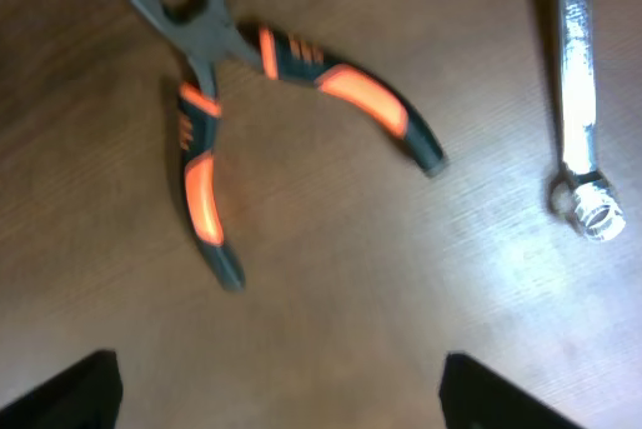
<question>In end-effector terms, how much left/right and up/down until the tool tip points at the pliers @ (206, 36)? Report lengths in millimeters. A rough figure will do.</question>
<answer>left: 28 and up: 72</answer>
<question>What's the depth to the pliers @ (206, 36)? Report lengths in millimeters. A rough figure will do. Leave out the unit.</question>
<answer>153</answer>
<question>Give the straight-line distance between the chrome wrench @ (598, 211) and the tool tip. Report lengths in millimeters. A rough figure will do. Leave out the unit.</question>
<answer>176</answer>
